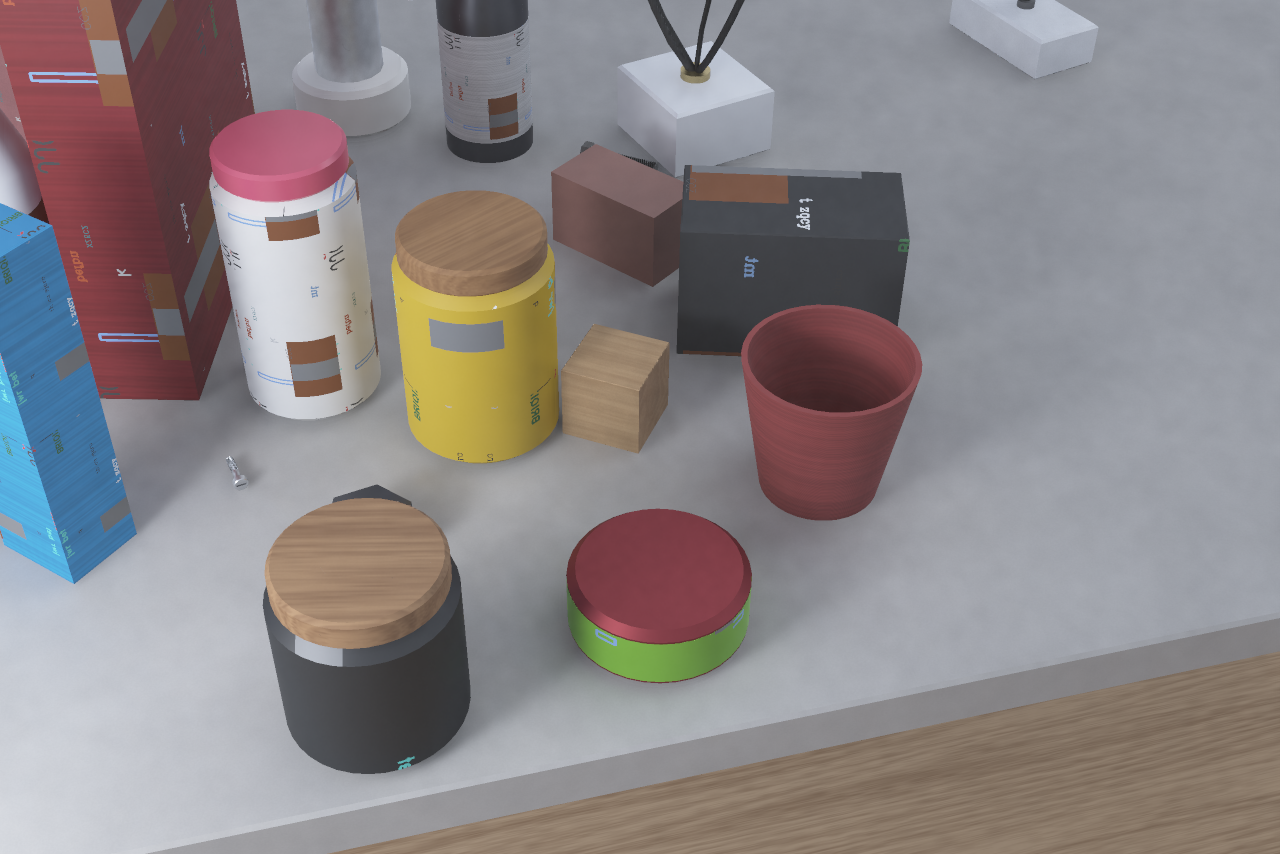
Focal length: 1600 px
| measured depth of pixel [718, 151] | 105.1 centimetres |
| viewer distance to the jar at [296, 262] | 78.7 centimetres |
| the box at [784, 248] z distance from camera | 85.6 centimetres |
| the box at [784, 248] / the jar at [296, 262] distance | 25.6 centimetres |
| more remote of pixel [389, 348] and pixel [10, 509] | pixel [389, 348] |
